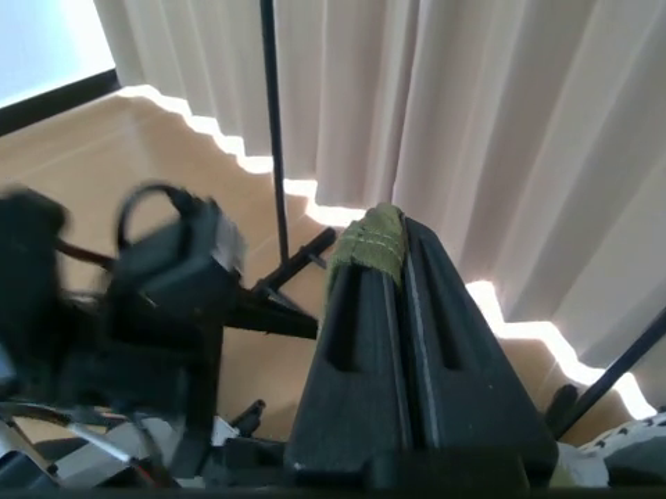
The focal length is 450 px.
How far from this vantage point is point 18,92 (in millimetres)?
1546

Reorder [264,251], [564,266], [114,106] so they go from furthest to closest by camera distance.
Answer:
[114,106], [264,251], [564,266]

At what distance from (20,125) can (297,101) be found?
1.052 metres

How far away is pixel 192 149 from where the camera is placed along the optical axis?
4.828 feet

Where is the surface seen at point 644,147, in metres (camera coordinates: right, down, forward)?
(0.511, -0.167, 0.709)

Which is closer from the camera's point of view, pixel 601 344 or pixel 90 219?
pixel 601 344

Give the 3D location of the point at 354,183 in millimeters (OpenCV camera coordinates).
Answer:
(60, -172, 1194)

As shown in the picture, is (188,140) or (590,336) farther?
(188,140)

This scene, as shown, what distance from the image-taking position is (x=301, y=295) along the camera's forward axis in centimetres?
114.5

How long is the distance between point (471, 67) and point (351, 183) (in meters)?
0.464

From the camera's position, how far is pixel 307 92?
1.108 metres

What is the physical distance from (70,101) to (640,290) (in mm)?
1832

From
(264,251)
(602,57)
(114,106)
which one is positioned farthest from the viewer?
(114,106)

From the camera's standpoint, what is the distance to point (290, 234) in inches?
50.03

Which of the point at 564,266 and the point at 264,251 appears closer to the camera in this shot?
the point at 564,266

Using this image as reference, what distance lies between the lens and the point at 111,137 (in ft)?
4.986

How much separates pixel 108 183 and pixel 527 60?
1194 mm

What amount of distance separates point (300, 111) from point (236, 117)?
0.913 feet

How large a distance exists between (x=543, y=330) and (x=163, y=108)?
54.38 inches

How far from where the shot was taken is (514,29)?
0.719 meters

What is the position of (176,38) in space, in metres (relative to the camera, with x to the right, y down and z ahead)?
(-0.427, -0.583, 1.268)

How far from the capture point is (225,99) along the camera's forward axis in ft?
4.339

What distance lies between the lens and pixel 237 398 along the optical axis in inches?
38.31
